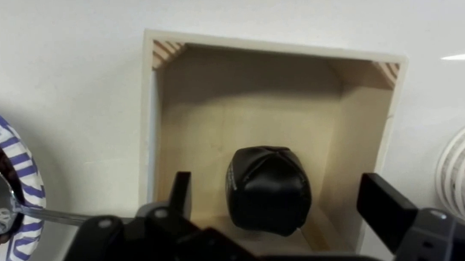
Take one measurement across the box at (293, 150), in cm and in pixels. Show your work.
Real size ≈ 13.2 cm
Endpoints: (142, 135), (383, 160)
Size in pixels = sqrt((383 - 142)^2 + (160 - 135)^2) = 242 px
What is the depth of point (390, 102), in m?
0.164
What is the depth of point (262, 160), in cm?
19.3
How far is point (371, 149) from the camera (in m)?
0.179
